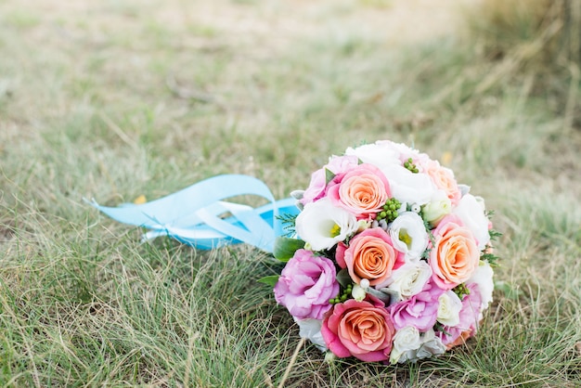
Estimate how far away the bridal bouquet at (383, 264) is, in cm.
113.1
